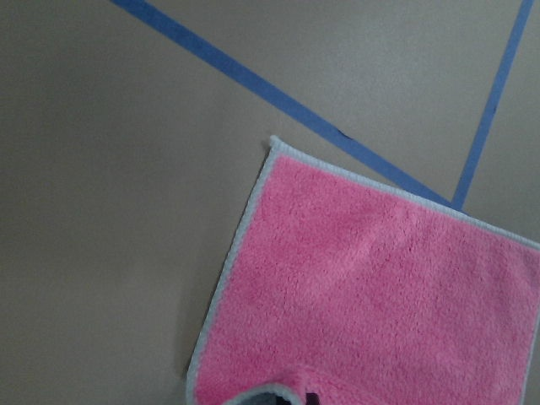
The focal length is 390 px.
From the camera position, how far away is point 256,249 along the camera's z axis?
0.711 feet

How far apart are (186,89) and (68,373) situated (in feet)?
0.500

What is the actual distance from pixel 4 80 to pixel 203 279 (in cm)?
13.4

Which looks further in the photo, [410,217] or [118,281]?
[410,217]

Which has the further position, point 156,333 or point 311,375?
point 311,375

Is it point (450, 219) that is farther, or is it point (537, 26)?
point (537, 26)

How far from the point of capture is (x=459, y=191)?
0.877ft

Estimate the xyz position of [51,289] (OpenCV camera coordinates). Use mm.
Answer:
(-103, 41, 185)

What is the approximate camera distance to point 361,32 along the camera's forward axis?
24.3 centimetres

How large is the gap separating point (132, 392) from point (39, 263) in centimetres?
7.9

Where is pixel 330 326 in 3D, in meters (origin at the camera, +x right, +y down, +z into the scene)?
(0.035, 0.071, 0.228)

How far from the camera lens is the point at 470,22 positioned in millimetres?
273

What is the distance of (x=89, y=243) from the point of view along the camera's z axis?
191 mm

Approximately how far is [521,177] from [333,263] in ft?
0.548

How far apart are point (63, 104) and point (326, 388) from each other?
0.672 feet

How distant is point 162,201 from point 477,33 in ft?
0.804

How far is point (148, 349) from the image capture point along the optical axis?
0.199 metres

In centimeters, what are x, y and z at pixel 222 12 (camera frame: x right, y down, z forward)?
(-2.6, -10.5, 21.4)

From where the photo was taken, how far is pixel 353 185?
0.779 ft

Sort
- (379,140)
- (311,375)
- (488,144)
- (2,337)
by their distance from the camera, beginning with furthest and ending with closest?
(488,144)
(379,140)
(311,375)
(2,337)

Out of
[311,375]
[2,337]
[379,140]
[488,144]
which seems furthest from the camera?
[488,144]

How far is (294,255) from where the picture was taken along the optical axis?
0.222 meters

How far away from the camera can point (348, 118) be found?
239mm
